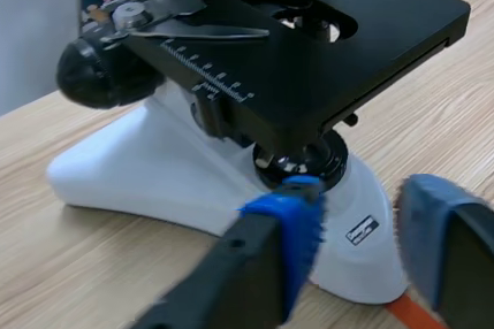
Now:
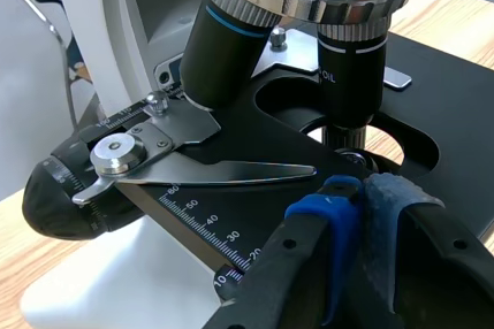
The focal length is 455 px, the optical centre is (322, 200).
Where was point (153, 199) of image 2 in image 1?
[155, 46]
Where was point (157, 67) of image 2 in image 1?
out of view
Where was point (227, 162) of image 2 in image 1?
[208, 25]
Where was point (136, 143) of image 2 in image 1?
[145, 9]
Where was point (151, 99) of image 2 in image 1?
out of view
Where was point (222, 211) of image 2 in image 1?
[202, 52]
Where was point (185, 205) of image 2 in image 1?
[177, 49]
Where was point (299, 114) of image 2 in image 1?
[267, 8]
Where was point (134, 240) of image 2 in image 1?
[140, 125]
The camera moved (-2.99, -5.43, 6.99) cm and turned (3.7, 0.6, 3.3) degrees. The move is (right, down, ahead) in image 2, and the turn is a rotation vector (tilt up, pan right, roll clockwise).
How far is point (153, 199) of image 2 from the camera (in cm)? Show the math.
Match in image 1: (155, 46)
Lens distortion: small
Without the rotation = (155, 46) rotated by (-3.7, -0.6, -3.3) degrees = (145, 87)
Shift in y = 87 - 199 = -112 px
Pixels from centre = 87 - 200 = -113 px
Depth = (focal length * move down - pixels from centre * move ahead) / shift = (455 * (-5.43) - (-113) * 6.99) / (-112) = (-2470.65 - (-789.87)) / (-112) = -1680.78 / (-112) = 15.0 cm
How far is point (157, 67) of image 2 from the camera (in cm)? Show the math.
Match in image 1: out of view, so can't triangulate
Estimated depth ~ 20.1 cm
